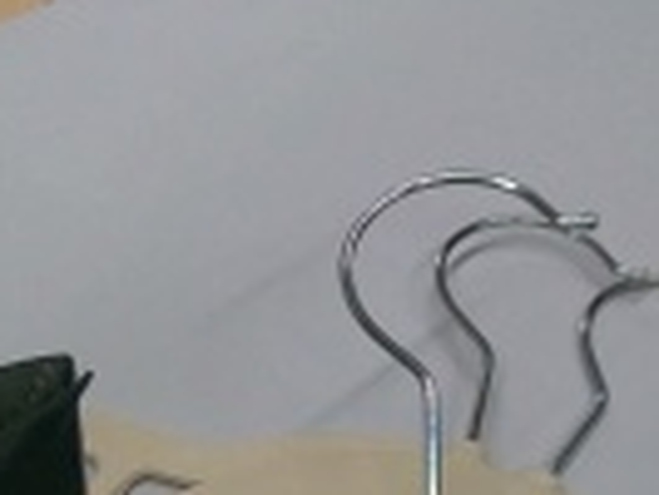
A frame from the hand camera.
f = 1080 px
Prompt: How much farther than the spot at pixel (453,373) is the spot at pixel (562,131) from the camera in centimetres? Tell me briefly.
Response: 6.6 centimeters behind.

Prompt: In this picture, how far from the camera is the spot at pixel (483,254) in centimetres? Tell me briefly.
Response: 27.9 centimeters or so.

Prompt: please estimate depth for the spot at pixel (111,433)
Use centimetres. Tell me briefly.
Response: It's about 23.5 centimeters away.

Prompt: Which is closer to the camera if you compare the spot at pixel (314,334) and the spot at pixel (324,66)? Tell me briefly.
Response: The closer one is the spot at pixel (314,334).

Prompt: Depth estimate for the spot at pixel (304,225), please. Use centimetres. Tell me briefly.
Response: Looks like 28.6 centimeters.

